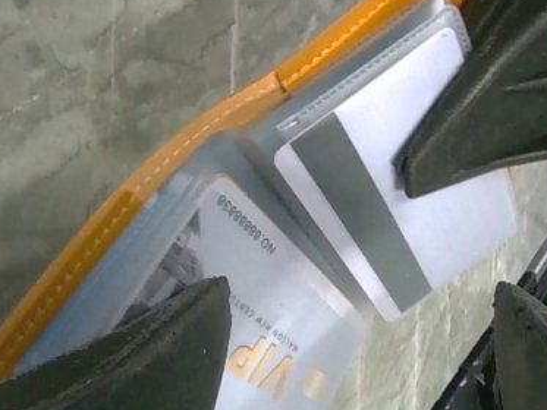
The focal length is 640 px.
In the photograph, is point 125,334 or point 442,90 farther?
point 442,90

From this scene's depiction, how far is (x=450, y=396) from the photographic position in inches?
12.78

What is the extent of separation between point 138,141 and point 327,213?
0.051m

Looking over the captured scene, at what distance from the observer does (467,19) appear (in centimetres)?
15.9

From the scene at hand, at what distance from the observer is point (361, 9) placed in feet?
0.498

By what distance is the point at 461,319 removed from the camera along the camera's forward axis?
1.084 feet

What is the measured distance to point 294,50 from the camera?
21.4cm

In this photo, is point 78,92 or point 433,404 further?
point 433,404

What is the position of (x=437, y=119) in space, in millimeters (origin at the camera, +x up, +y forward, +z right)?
(21, 155, 41)

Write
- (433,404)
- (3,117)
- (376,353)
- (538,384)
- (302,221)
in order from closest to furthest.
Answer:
(538,384) → (3,117) → (302,221) → (376,353) → (433,404)

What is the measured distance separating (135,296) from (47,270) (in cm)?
2.1

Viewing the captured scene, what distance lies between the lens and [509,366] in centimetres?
11.9

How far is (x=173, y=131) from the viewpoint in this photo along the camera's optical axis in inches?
6.94

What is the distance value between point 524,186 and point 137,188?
0.329 m

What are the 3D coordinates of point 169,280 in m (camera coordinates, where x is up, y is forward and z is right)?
(-0.017, 0.145, -0.022)

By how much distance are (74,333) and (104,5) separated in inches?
3.03

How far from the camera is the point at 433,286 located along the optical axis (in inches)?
7.60

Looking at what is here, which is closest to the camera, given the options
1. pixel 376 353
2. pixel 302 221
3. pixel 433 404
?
pixel 302 221

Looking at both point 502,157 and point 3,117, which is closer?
point 3,117

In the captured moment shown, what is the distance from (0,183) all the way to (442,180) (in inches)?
4.04

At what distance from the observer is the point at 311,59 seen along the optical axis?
0.152 m

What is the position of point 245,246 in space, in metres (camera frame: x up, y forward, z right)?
(-0.010, 0.156, -0.006)

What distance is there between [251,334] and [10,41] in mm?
86
